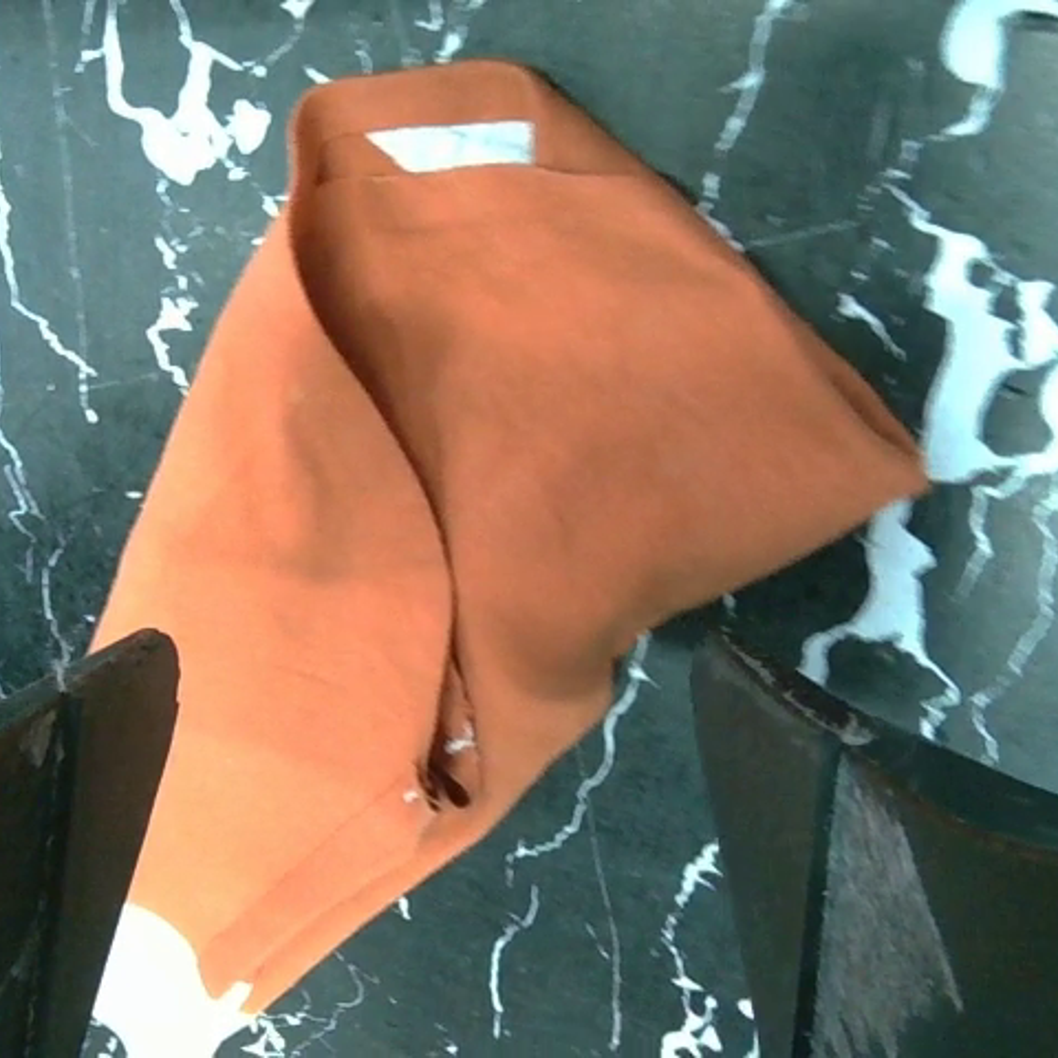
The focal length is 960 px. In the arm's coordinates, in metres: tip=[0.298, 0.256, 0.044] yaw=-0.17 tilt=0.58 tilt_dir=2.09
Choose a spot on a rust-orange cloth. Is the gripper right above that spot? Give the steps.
Rust-orange cloth: pixel (527, 430)
Going straight down, the gripper lands at: (461, 614)
Offset right in the image ≈ 0.010 m
Offset up in the image ≈ 0.032 m
Image right, in the arm's axes = (cos(yaw), sin(yaw)) = (cos(-0.17), sin(-0.17)) = (0.986, -0.169)
Image up, in the arm's axes = (-sin(yaw), cos(yaw)) = (0.169, 0.986)
Move = offset right × image right + offset up × image up = 0.010 × (0.986, -0.169) + 0.032 × (0.169, 0.986) = (0.015, 0.030) m
New position = tip + move = (0.298, 0.256) + (0.015, 0.030) = (0.313, 0.286) m
Distance to move = √(0.015² + 0.030²) = 0.034 m
Lined up (within 0.02 m)? 0.034 ≥ 0.02, so no
